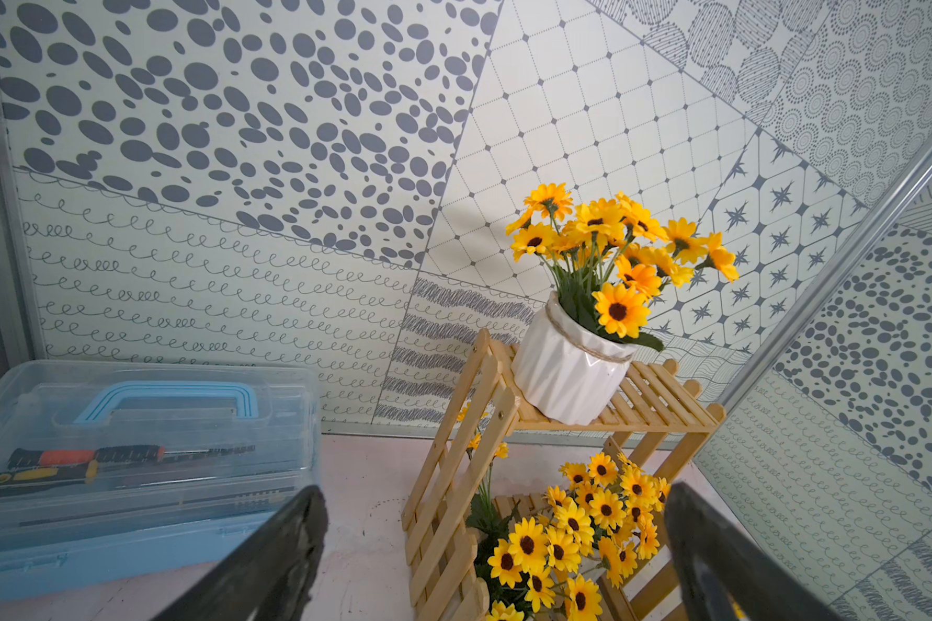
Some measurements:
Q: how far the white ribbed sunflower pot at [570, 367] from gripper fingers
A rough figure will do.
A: 191 mm
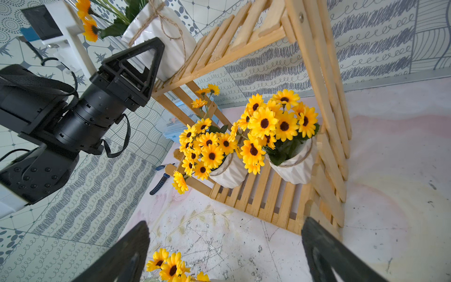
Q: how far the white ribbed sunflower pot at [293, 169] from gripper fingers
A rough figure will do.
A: 186 mm
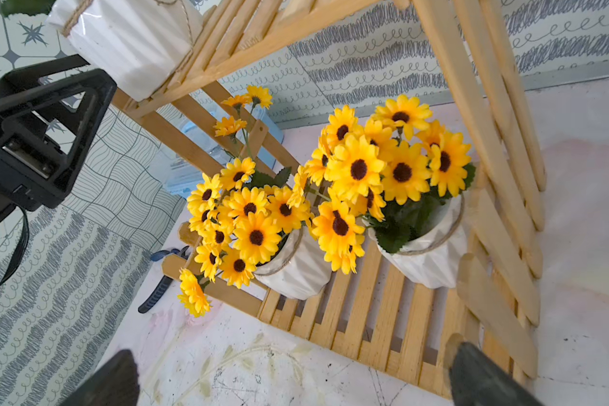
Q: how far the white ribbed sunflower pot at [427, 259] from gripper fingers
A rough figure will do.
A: 196 mm
